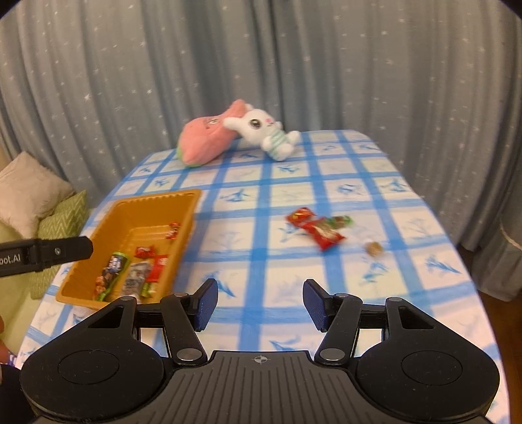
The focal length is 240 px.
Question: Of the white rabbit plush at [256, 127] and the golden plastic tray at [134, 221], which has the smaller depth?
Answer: the golden plastic tray

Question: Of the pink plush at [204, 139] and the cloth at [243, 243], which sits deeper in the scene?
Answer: the pink plush

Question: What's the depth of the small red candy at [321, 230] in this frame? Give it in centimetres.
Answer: around 37.7 cm

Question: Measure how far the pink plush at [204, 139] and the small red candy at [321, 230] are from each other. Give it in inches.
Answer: around 16.3 in

